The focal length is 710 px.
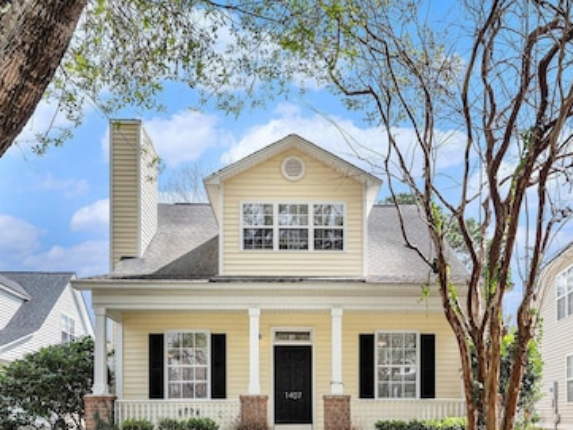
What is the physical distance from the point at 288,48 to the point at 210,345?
9.04 meters

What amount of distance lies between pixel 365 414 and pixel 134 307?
5.01m

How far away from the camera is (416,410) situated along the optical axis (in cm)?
1357

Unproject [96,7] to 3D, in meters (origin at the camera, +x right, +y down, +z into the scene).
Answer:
(-2.15, -2.34, 8.18)

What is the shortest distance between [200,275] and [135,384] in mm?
2819

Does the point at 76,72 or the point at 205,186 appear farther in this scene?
the point at 205,186

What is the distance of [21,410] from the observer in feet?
47.7

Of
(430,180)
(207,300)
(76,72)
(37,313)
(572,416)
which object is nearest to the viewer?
(76,72)

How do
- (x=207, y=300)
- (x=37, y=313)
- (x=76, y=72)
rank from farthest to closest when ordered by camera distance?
(x=37, y=313) > (x=207, y=300) > (x=76, y=72)

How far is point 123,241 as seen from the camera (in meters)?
15.4

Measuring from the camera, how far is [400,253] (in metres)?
15.6

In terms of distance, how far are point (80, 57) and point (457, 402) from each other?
9.66 m

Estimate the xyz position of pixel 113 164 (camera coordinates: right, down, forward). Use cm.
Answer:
(-382, -111, 1574)

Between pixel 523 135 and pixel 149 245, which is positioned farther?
pixel 149 245

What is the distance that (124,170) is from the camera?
15.7 m

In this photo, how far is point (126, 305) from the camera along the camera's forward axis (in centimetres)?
1375

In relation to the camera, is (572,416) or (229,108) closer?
(229,108)

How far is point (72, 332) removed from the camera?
28.9 m

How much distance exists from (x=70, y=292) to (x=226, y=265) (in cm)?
1596

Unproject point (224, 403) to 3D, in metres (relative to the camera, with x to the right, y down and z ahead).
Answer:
(-1.21, 3.68, 13.57)

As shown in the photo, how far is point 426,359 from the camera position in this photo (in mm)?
14749

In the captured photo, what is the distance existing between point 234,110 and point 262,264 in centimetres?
665

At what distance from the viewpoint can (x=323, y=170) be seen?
15084 millimetres
